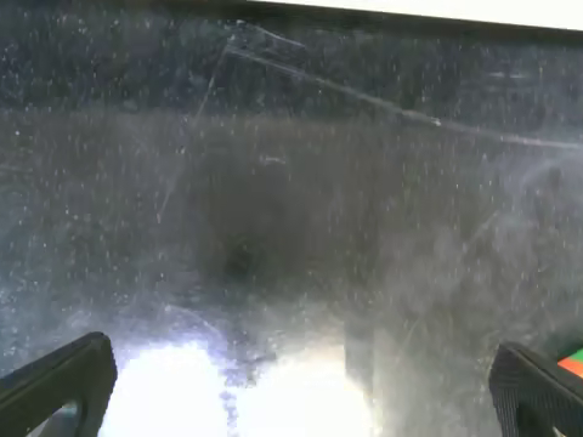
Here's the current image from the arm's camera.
Depth reading at the spot at pixel [431, 385], in m? -> 0.247 m.
Depth reading at the spot at pixel [566, 268], in m? -> 0.269 m.
Depth reading at the spot at pixel [538, 152], in m? -> 0.278 m.
Depth reading at the spot at pixel [391, 260], in m? -> 0.255 m.
Depth reading at the spot at pixel [7, 305], in m? -> 0.225 m.
Depth reading at the spot at pixel [84, 77], in m? -> 0.247 m.
